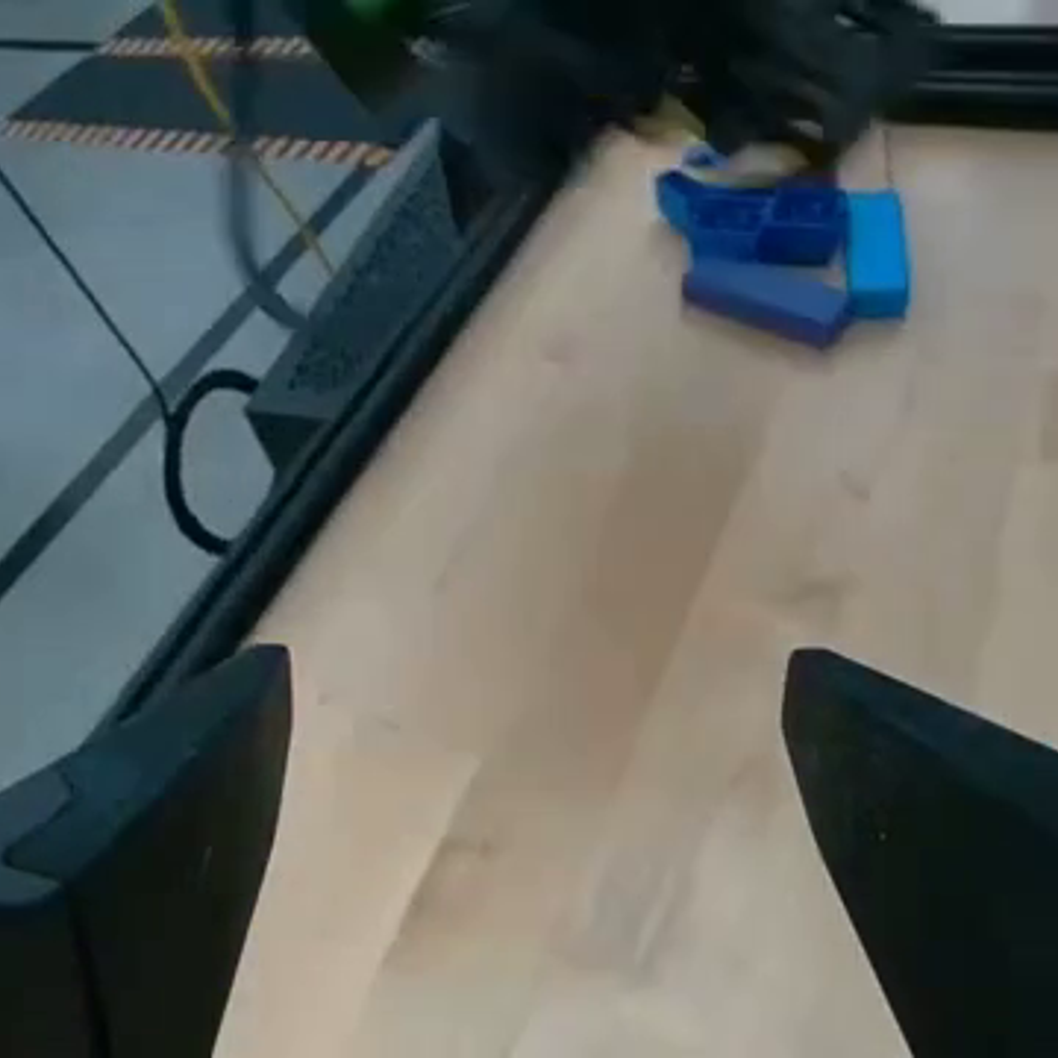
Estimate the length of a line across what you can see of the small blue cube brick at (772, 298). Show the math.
Real span ≈ 7.5 cm
Endpoints: (691, 271), (844, 323)
Span in pixels = √((844 − 691)² + (323 − 271)²) = 162 px
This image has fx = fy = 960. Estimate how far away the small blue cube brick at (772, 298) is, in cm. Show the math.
Depth = focal length × real span ÷ span in pixels = 960 × 7.5 ÷ 162 = 44.4 cm
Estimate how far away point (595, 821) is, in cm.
30.5
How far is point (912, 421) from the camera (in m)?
0.38
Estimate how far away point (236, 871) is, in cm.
8.8
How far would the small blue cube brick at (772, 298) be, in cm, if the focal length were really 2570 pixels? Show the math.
Depth = focal length × real span ÷ span in pixels = 2570 × 7.5 ÷ 162 = 119.0 cm
